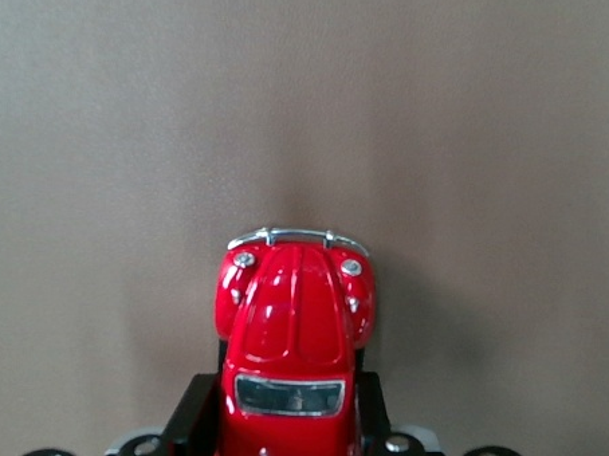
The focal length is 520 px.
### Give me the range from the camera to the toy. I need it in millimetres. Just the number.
137

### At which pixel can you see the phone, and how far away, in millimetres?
not in frame

